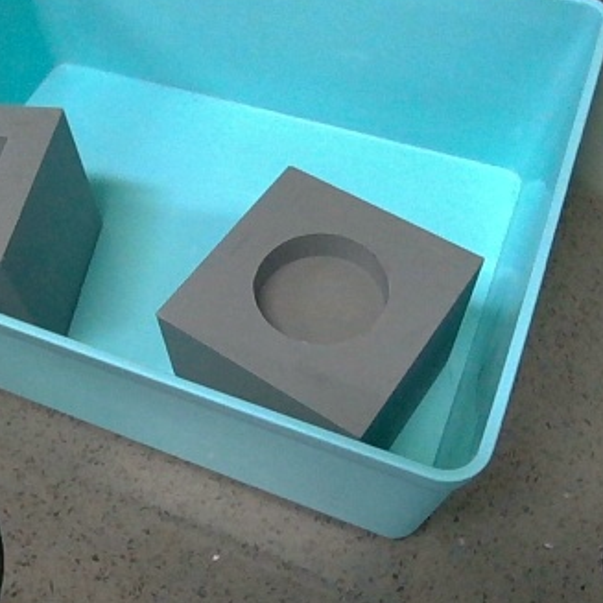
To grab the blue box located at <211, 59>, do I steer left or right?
Left
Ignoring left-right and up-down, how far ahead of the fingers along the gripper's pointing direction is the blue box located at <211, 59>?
~383 millimetres
